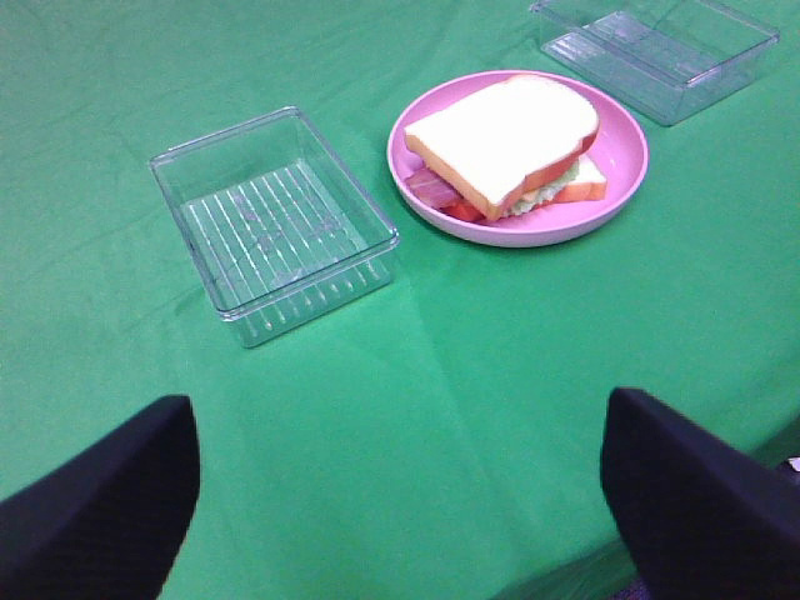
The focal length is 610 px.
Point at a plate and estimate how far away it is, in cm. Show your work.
Position in the image: (618, 150)
Edges: (388, 158), (648, 158)
Span in the image = 648 − 388 = 260 px
True span ≈ 20.9 cm
Depth = focal length × true span / span in the image = 610 × 20.9 / 260 = 49.0 cm
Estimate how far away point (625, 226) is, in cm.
48.8
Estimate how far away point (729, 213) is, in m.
0.490
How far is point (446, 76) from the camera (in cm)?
63.8
